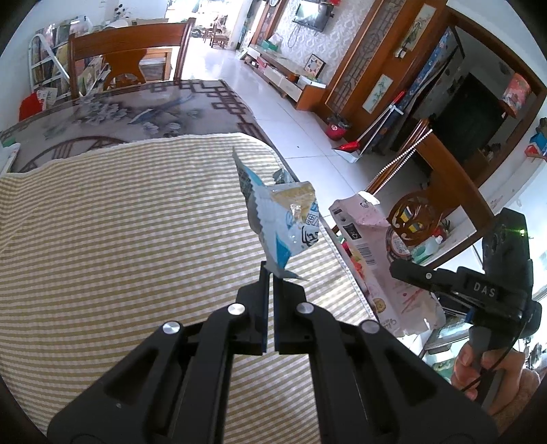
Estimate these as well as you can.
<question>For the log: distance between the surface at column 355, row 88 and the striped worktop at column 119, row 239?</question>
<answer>I get 247.3 centimetres.</answer>
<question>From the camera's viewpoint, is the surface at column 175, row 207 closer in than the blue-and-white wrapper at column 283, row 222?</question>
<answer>No</answer>
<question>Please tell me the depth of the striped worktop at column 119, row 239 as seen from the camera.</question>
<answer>Roughly 21.7 centimetres from the viewpoint.</answer>
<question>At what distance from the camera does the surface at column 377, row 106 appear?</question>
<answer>Looks like 182.1 centimetres.</answer>
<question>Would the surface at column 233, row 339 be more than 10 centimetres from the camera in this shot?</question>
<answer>No</answer>
